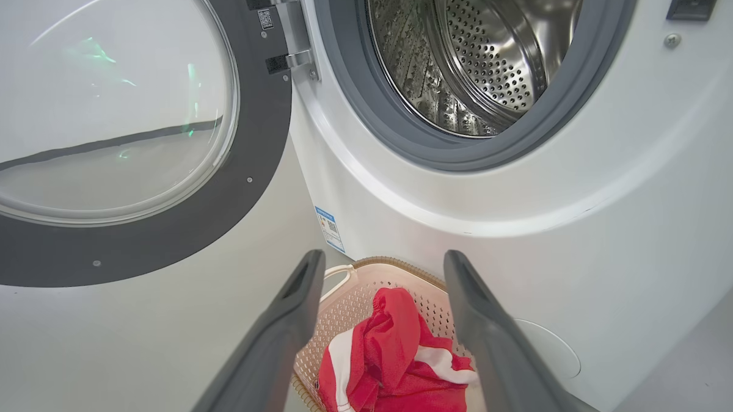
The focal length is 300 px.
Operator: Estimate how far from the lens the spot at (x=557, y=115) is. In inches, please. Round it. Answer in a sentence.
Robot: The spot at (x=557, y=115) appears at a camera distance of 10 inches.
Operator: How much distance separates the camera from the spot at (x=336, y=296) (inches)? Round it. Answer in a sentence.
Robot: The estimated depth of the spot at (x=336, y=296) from the camera is 19 inches.
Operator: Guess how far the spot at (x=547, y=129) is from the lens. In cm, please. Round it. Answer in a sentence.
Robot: The distance from the camera to the spot at (x=547, y=129) is 26 centimetres.
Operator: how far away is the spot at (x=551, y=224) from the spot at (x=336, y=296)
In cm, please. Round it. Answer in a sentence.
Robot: The distance from the spot at (x=336, y=296) to the spot at (x=551, y=224) is 32 centimetres.
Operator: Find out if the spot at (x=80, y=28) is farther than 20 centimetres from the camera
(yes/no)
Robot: yes
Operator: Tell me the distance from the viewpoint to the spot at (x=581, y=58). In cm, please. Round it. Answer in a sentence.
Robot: Along the camera's viewing axis, the spot at (x=581, y=58) is 22 centimetres out.
